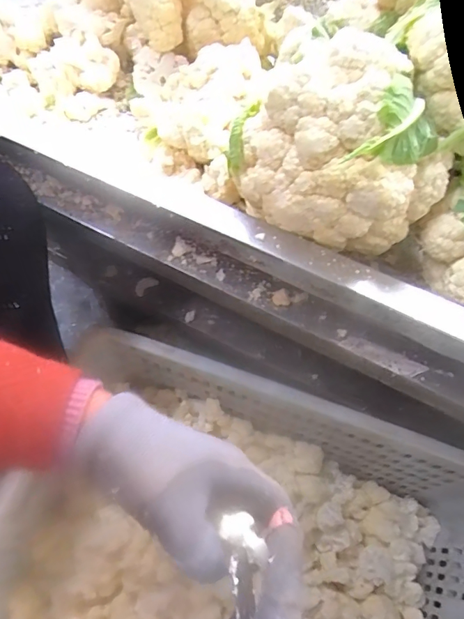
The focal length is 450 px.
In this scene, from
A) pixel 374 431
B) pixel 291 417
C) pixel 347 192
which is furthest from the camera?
pixel 291 417

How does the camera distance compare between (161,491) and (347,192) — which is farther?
(347,192)

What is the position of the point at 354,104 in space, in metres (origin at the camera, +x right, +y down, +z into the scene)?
(0.082, -0.136, 0.301)

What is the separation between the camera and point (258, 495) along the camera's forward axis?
277 millimetres

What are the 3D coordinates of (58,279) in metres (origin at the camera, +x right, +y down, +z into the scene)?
(-0.238, -0.041, 0.617)

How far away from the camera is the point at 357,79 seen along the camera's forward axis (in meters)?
0.307

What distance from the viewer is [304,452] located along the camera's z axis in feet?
1.927

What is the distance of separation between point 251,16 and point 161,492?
1.684ft

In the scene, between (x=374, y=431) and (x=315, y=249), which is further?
(x=374, y=431)

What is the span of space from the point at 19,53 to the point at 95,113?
0.404 ft

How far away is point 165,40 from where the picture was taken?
1.737 feet

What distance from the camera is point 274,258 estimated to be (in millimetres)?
352

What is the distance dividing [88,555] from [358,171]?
1.548 ft

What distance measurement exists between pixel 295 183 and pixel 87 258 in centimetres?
35.1

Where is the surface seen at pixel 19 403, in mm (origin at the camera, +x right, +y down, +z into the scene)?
(-120, 53, 256)

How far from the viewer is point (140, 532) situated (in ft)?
1.639

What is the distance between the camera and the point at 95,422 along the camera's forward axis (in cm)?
25.4

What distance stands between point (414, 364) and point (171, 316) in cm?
30.2

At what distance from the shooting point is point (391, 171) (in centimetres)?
30.9

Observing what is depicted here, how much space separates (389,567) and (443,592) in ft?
0.222

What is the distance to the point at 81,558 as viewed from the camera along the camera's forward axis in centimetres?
49.1

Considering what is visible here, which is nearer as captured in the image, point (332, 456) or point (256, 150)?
point (256, 150)

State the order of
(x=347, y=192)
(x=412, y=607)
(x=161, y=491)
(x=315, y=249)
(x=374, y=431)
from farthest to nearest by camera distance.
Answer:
1. (x=412, y=607)
2. (x=374, y=431)
3. (x=315, y=249)
4. (x=347, y=192)
5. (x=161, y=491)
